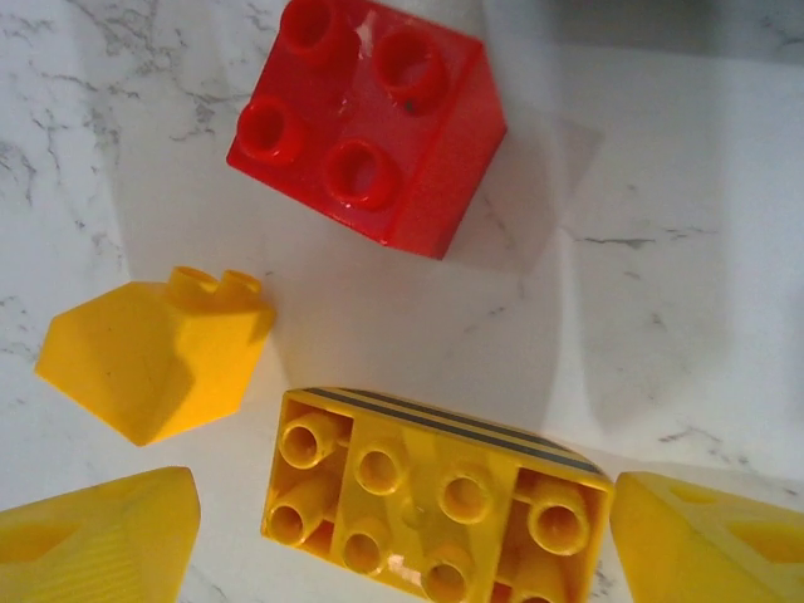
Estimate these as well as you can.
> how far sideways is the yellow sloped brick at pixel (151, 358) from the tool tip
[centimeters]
4.8 cm left
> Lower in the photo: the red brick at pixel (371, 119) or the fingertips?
the fingertips
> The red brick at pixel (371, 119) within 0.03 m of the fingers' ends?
no
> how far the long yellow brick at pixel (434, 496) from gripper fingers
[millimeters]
about 7 mm
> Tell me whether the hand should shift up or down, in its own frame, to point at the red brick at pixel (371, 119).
up
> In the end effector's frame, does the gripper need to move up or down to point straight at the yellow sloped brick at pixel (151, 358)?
up
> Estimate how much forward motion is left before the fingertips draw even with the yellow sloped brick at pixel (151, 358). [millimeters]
about 10 mm
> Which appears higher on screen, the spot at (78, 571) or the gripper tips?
the gripper tips
